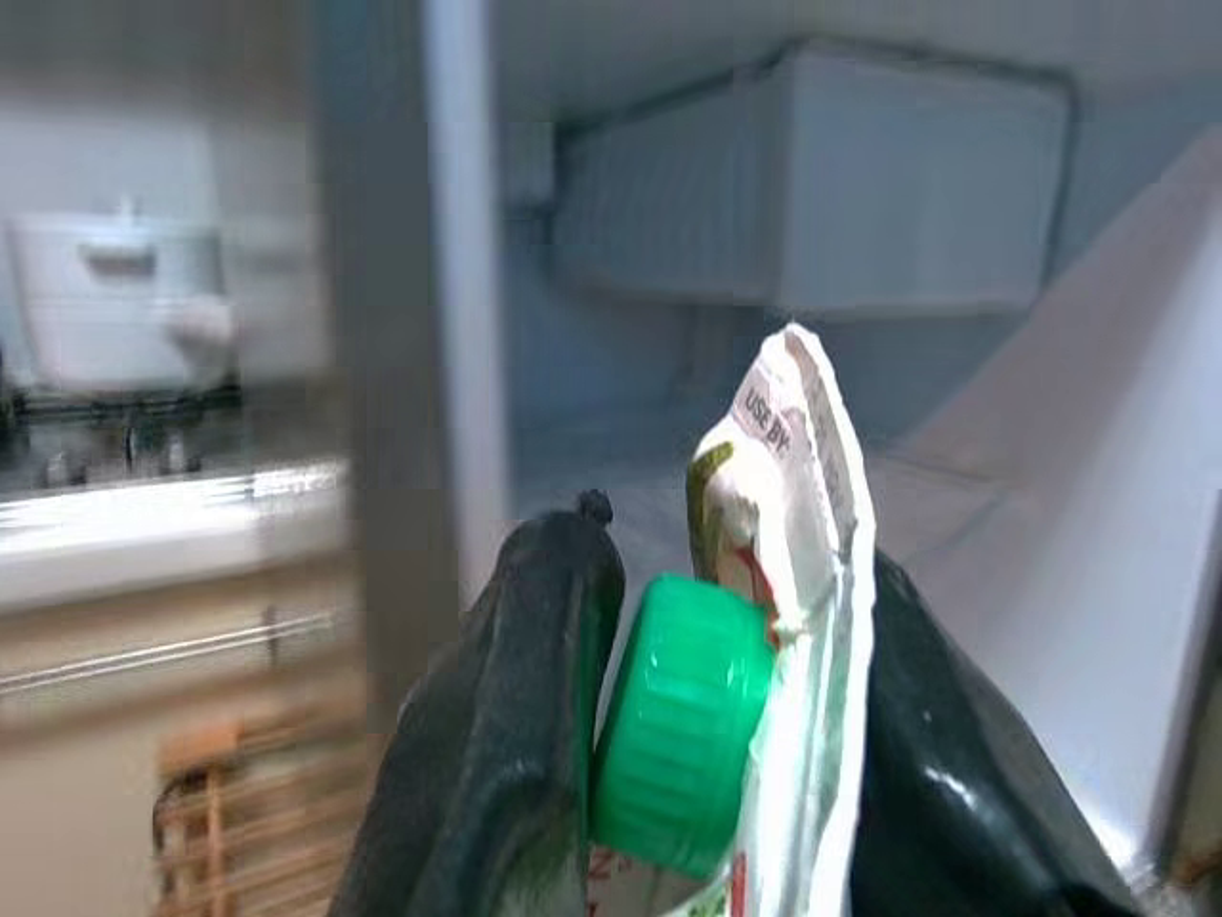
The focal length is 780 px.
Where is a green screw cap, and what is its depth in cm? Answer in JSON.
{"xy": [764, 650], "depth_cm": 7.7}
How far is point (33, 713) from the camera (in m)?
0.545
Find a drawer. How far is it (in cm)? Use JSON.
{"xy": [802, 182], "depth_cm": 31.8}
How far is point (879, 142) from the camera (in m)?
0.324
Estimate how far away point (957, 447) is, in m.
0.402
